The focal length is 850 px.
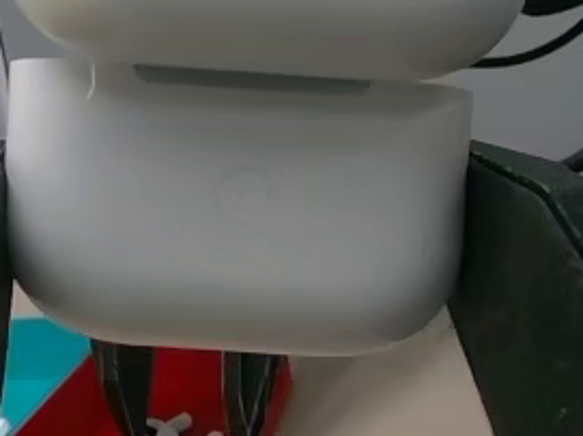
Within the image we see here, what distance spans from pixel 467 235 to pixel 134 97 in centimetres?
3.8

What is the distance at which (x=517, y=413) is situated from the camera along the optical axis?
8.3cm

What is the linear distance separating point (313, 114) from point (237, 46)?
0.012 meters

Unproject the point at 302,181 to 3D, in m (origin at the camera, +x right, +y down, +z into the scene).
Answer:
(0.001, -0.004, 0.088)

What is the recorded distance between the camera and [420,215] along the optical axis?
0.296ft

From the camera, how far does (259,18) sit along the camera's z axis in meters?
0.077

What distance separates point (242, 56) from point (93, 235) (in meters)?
0.024

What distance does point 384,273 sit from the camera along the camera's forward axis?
0.296 feet

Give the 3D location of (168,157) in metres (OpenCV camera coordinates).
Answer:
(-0.013, -0.006, 0.086)

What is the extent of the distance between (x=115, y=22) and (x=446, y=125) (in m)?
0.036

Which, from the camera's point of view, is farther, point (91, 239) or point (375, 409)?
point (375, 409)

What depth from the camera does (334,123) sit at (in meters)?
0.088

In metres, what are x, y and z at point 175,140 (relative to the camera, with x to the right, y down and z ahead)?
(-0.012, -0.008, 0.086)

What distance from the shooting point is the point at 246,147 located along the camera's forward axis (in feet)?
0.286

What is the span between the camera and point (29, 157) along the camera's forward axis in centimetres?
8.5

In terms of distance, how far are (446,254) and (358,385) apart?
0.885ft

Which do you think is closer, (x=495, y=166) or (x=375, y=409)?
(x=495, y=166)

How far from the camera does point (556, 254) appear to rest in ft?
0.252

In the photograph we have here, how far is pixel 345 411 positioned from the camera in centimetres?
33.7
